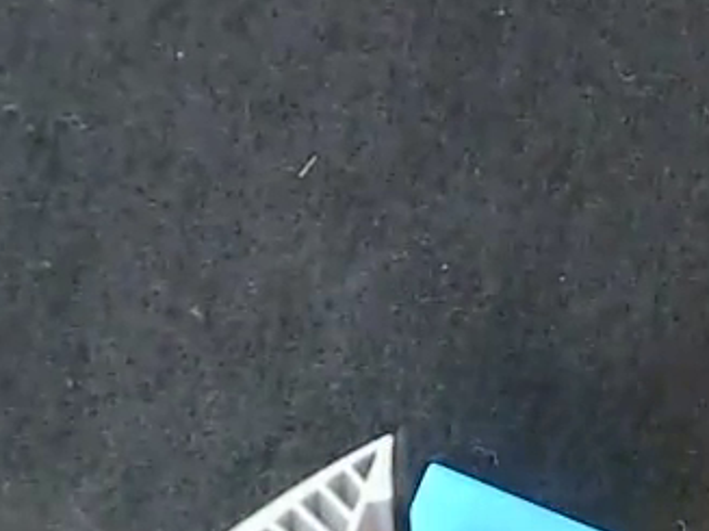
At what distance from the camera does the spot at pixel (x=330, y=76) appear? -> 0.161m
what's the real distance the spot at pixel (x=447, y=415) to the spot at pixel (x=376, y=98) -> 0.052m
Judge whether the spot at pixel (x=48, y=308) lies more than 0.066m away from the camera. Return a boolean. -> true
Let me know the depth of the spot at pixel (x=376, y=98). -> 0.160m
